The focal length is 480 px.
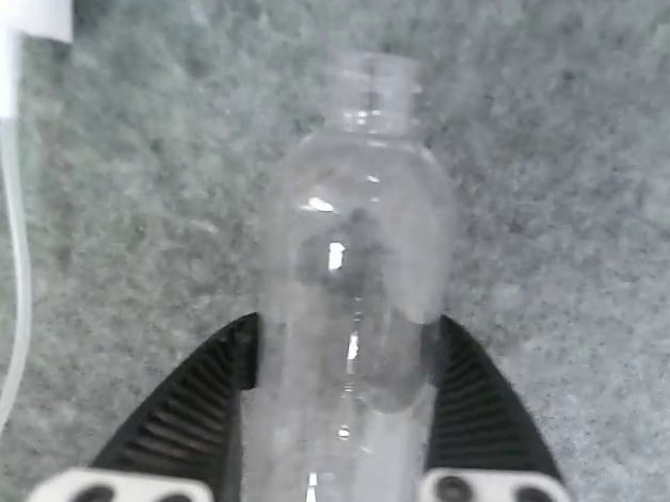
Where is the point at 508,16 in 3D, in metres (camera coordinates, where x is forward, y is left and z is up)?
(0.113, -0.041, 0.055)

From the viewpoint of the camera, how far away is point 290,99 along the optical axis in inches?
4.53

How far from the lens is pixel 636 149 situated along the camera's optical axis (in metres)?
0.125

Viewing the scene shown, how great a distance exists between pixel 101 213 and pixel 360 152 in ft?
0.214

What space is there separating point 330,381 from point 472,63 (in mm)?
88

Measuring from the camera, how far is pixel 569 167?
0.411 feet

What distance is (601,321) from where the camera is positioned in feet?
0.461

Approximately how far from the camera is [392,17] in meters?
0.111

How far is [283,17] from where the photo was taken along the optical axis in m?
0.110

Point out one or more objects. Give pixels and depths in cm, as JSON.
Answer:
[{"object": "held bottle", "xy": [354, 264], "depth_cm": 12.0}]

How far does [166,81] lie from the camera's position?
11.2 centimetres

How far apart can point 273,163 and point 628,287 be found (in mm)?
106

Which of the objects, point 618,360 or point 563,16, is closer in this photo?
point 563,16

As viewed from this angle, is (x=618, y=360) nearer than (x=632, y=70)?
No

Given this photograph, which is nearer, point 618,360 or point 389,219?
point 389,219

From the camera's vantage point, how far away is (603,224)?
131 mm

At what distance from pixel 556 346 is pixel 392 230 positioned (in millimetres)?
66

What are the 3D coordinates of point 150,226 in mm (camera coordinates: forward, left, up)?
(122, 46, 6)
